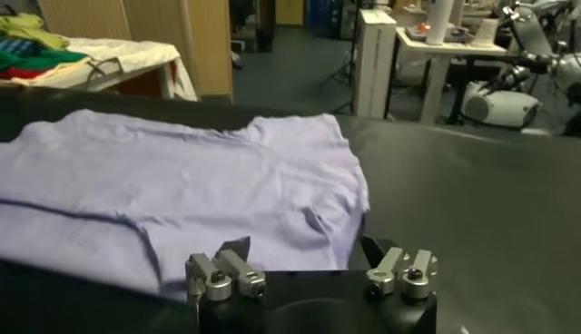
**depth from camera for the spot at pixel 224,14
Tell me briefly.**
Looks like 2381 millimeters.

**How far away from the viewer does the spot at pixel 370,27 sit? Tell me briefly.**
I'd say 1090 millimeters.

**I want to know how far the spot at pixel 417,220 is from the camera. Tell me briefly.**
Maybe 331 millimeters.

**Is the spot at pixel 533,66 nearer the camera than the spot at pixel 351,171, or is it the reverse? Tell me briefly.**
The spot at pixel 351,171, it seems.

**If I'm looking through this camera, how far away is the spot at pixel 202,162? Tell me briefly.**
The depth is 421 millimeters.

